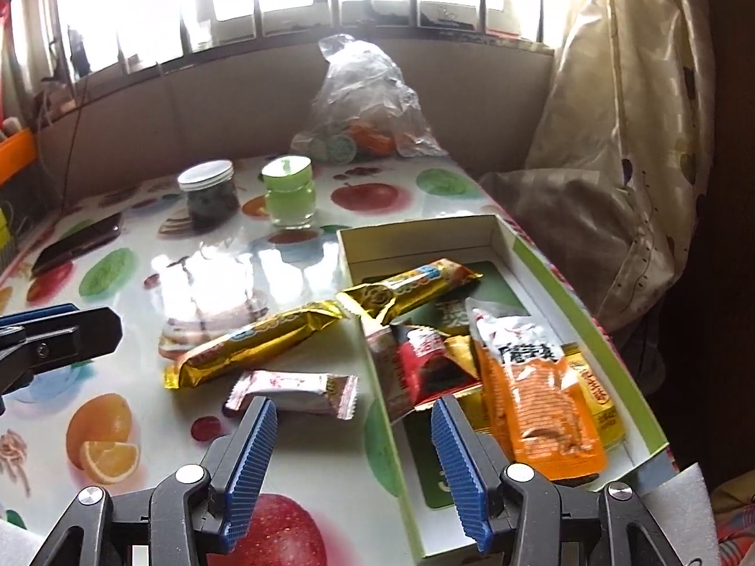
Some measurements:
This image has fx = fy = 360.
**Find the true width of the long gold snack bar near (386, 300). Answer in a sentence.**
To grasp the long gold snack bar near (386, 300), the gripper must open about 0.024 m.

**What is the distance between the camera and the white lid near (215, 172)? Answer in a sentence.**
The camera depth at the white lid near (215, 172) is 0.376 m.

